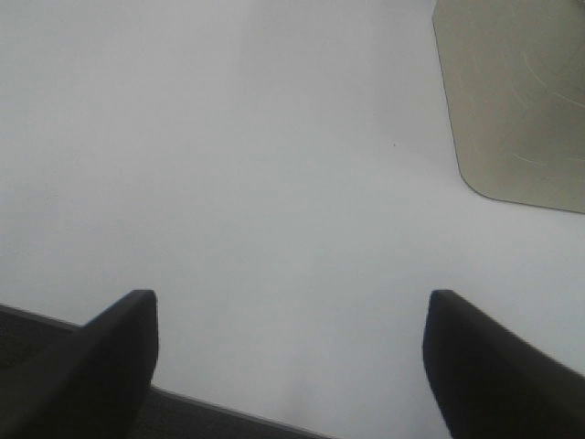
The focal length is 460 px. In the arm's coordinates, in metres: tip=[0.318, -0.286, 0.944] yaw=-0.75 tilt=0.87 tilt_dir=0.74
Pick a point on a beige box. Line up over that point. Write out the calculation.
Beige box: pixel (516, 101)
Where the gripper would land: (253, 405)
Offset right in the picture ≈ 0.196 m
Offset up in the picture ≈ 0.212 m
Picture right, in the arm's axes = (cos(yaw), sin(yaw)) = (cos(-0.75), sin(-0.75)) = (0.732, -0.682)
Picture up, in the arm's axes = (-sin(yaw), cos(yaw)) = (0.682, 0.732)
Move = offset right × picture right + offset up × picture up = 0.196 × (0.732, -0.682) + 0.212 × (0.682, 0.732) = (0.288, 0.022) m
Target = tip + move = (0.318, -0.286) + (0.288, 0.022) = (0.606, -0.264) m
Length of the move = √(0.288² + 0.022²) = 0.289 m
Already lined up (within 0.02 m)? 0.289 ≥ 0.02, so no
